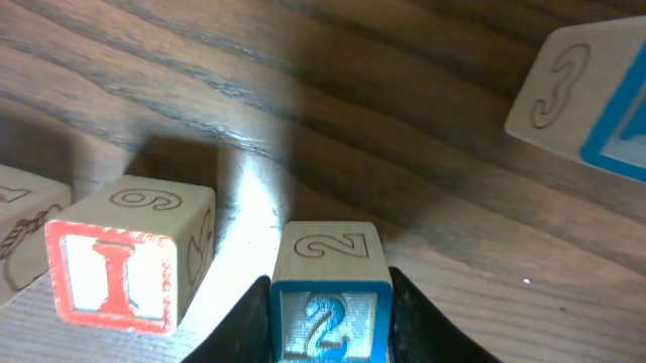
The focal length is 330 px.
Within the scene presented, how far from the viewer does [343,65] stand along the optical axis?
0.089m

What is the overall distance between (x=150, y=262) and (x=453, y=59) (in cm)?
9.2

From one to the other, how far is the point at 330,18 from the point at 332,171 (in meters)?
0.042

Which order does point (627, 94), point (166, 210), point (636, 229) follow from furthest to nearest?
1. point (636, 229)
2. point (166, 210)
3. point (627, 94)

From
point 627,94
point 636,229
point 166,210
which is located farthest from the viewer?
point 636,229

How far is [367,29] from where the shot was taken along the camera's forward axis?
0.086m

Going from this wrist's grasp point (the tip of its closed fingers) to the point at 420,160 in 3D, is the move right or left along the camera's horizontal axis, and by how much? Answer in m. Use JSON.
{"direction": "right", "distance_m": 0.030}

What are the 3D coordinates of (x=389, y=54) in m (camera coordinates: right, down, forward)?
(0.019, -0.034, 0.088)

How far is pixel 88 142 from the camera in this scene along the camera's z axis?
0.096 m

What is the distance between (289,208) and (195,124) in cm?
3.7

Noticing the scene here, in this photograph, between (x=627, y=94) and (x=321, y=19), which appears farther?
(x=321, y=19)

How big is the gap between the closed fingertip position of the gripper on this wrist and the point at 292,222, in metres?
0.025

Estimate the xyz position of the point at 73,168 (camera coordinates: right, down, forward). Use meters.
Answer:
(-0.075, -0.003, 0.099)

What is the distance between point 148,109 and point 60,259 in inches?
1.73

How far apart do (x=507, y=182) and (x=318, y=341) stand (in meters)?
0.073

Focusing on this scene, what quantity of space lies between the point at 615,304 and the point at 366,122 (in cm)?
11.3

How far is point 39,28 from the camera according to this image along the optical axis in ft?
0.281

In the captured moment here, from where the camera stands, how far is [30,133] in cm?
9.5

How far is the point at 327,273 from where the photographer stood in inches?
3.15

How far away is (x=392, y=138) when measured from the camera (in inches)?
3.76

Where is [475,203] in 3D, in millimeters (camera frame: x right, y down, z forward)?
(49, 7, 103)

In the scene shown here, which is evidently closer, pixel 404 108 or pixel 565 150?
pixel 565 150

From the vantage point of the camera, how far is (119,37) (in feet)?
0.283

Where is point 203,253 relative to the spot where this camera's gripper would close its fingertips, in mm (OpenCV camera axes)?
(-34, -13, 2)

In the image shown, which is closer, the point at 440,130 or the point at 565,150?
the point at 565,150

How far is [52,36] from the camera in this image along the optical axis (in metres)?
0.086

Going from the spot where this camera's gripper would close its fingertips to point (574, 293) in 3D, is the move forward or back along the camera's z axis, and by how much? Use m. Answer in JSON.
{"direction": "forward", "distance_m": 0.020}
